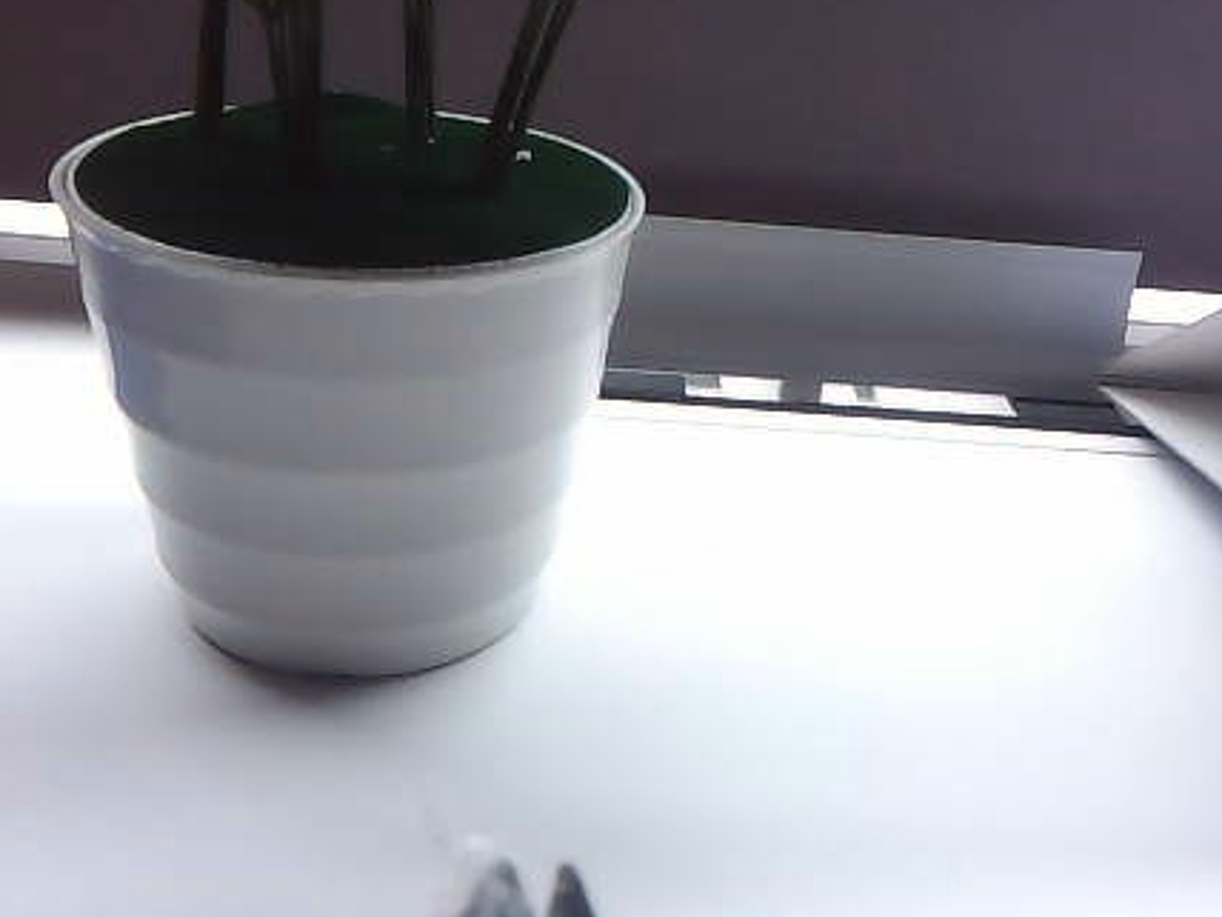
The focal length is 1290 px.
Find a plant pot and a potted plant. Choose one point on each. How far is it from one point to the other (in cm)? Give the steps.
Plant pot: pixel (349, 429), depth ~ 32.4 cm
Potted plant: pixel (355, 292), depth ~ 30.2 cm
Difference across the image ~ 3.3 cm
Depth difference = 32.4 - 30.2 = 2.2 cm
Straight-line distance = sqrt(difference across the image**2 + depth difference**2) = sqrt(3.3**2 + 2.2**2) = 4.0 cm
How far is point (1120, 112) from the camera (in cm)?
63.9
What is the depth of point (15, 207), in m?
0.666
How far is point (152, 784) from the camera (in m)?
0.332
